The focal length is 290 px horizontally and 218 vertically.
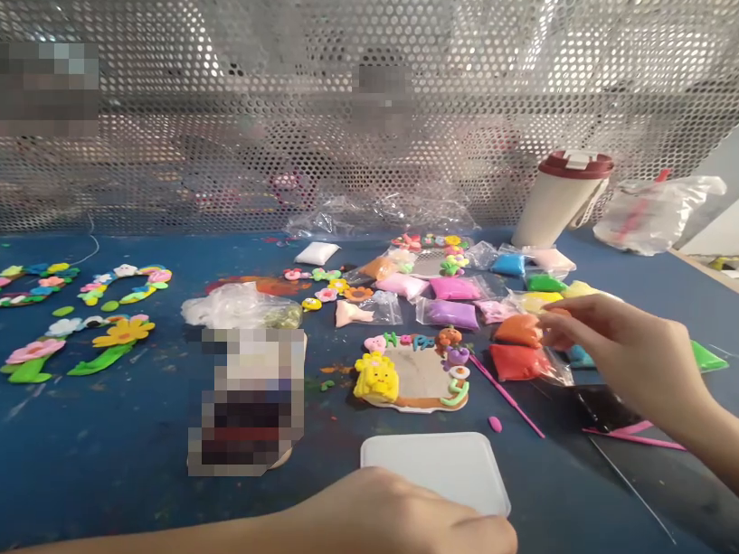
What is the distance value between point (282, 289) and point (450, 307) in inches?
9.53

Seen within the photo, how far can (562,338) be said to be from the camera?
0.24 meters

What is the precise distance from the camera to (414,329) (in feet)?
1.15

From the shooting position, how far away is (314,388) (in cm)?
29.2

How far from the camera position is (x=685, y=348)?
0.18 meters

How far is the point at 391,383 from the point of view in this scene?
250 mm

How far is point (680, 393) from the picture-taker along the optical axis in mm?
168

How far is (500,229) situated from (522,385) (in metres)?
0.37

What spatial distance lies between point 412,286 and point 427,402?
0.19 m

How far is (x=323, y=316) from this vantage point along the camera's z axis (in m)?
0.37

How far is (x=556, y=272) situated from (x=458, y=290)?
0.17 metres

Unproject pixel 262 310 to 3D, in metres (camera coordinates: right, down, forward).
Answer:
(-0.128, 0.054, 0.349)

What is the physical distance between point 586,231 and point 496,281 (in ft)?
0.97

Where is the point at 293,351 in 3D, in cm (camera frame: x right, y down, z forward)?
(-8.1, 10.7, 31.3)

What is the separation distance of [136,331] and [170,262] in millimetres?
193

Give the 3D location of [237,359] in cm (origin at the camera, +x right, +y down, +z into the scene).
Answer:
(-13.1, 10.9, 29.1)

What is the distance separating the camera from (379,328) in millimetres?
348

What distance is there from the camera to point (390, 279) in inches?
15.71

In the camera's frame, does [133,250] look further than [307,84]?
No
